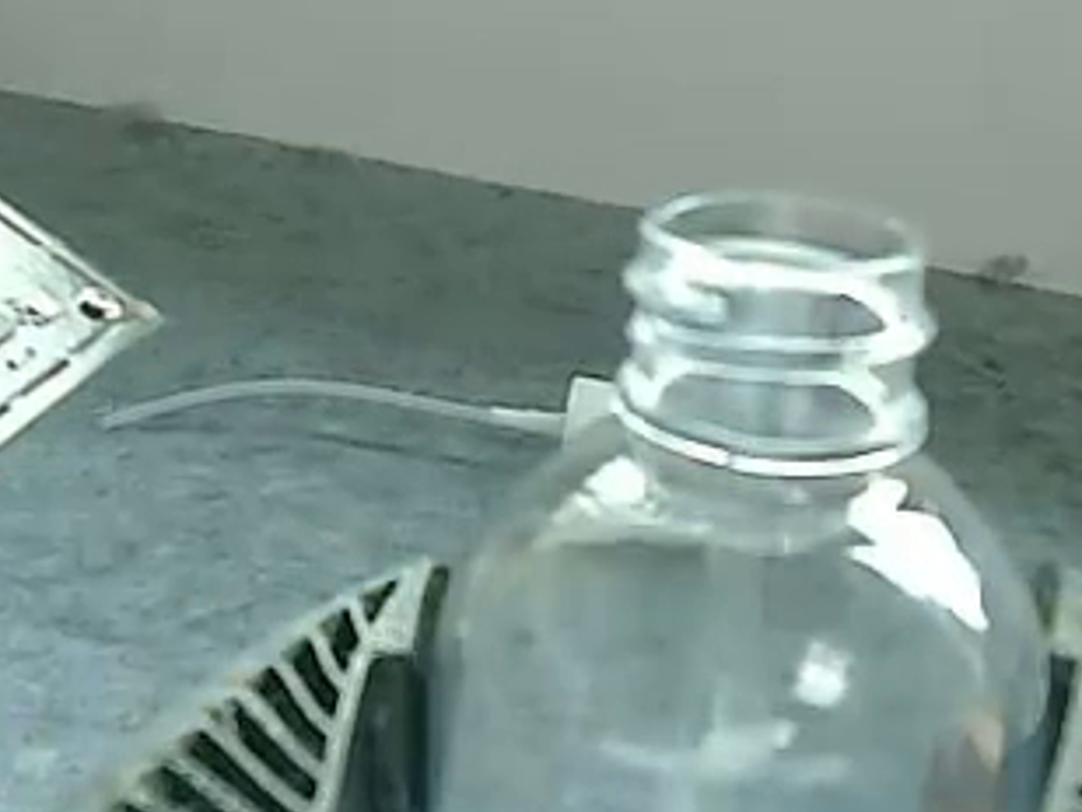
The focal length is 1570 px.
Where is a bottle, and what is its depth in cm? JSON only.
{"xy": [744, 670], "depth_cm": 10.6}
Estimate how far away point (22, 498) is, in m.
0.335
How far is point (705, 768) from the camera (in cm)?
10.5
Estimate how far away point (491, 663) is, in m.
0.114
